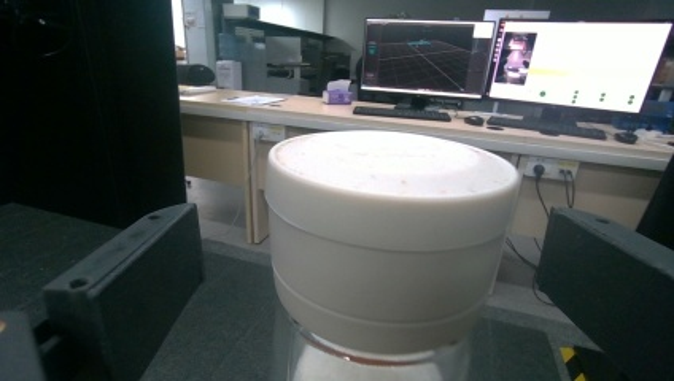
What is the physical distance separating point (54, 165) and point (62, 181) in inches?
2.94

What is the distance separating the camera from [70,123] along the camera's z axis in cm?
134.1

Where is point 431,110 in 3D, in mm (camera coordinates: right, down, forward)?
(466, -400, 1680)

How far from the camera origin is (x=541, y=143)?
1244 millimetres

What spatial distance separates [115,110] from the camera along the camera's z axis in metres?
1.356

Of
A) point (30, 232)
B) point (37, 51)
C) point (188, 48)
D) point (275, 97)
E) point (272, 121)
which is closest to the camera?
point (30, 232)

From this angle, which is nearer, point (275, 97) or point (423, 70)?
point (423, 70)

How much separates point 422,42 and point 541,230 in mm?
990

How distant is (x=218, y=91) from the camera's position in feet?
6.823

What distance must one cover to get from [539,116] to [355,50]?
3295 millimetres

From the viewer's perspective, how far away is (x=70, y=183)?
55.80 inches

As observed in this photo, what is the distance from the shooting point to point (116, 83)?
133.4cm

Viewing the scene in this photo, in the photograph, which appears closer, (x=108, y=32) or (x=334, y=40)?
(x=108, y=32)

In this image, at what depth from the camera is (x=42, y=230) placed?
293 millimetres

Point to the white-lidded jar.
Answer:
(390, 238)

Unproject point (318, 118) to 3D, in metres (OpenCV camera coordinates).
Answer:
(-0.075, -0.327, 1.526)

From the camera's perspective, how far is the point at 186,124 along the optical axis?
1.773 m

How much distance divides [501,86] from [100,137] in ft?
5.582
